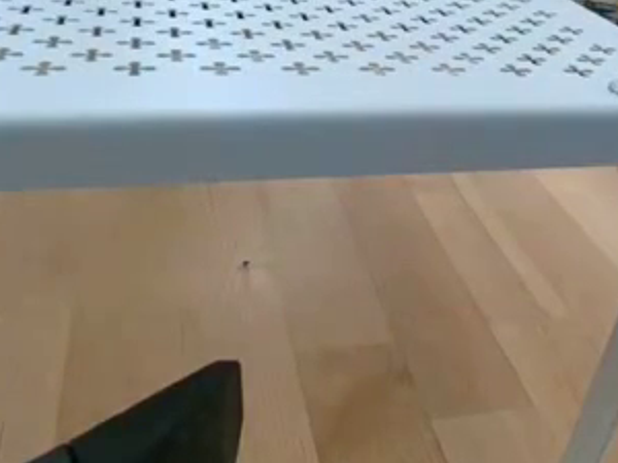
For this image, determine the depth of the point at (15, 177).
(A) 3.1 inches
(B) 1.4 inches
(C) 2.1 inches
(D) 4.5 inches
(D)
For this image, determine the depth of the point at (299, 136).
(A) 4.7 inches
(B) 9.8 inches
(A)
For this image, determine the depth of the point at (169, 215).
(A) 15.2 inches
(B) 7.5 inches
(A)
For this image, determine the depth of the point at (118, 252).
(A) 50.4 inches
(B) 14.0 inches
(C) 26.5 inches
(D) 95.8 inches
(B)
